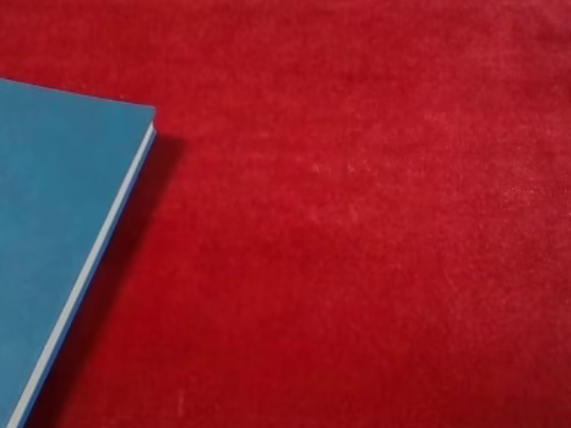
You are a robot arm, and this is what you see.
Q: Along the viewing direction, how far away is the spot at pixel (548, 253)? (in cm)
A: Roughly 43.9 centimeters from the viewpoint.
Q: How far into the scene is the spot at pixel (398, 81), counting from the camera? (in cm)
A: I'd say 50.7 centimeters.
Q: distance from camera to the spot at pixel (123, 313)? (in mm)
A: Roughly 409 millimeters.
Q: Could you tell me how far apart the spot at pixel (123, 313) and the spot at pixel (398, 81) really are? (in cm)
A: approx 21.0 centimeters
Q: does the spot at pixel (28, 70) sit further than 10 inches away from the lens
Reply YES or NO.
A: YES
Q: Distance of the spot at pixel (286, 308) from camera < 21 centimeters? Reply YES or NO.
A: NO
